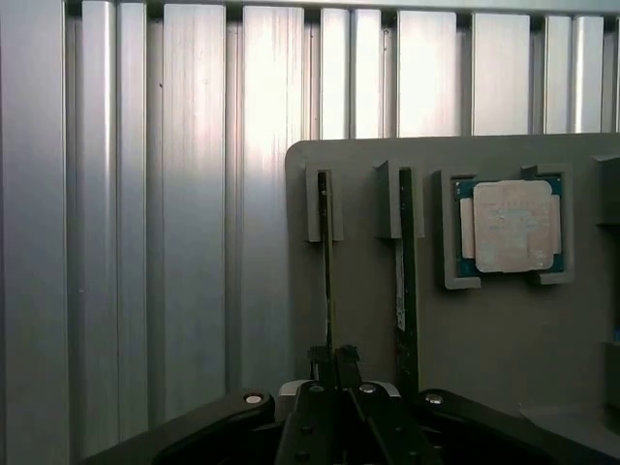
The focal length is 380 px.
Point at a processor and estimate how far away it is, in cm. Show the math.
Location: (511, 225)
Endpoints: (460, 228), (560, 225)
Size in pixels = √((560 - 460)² + (228 - 225)²) = 100 px
Actual size ≈ 4.9 cm
Depth = focal length × actual size / size in pixels = 380 × 4.9 / 100 = 18.6 cm
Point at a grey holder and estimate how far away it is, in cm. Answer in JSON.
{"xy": [367, 310], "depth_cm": 18.9}
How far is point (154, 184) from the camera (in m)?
0.19
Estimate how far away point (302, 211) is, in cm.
18.7
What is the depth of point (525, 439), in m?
0.08
